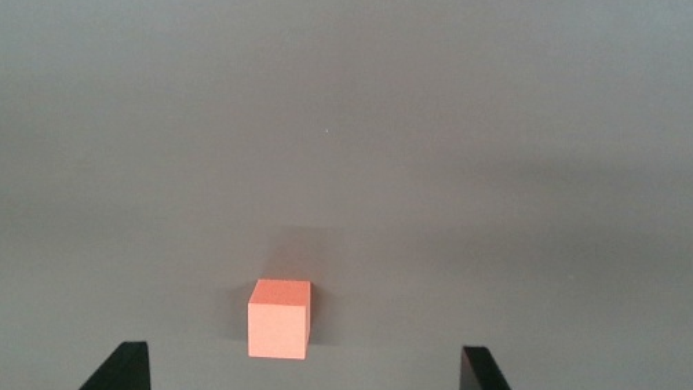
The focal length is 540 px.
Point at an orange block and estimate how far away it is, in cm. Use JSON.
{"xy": [278, 310], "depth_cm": 55.9}
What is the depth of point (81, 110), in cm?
56.3
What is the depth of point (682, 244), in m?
0.59
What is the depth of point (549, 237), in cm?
59.0
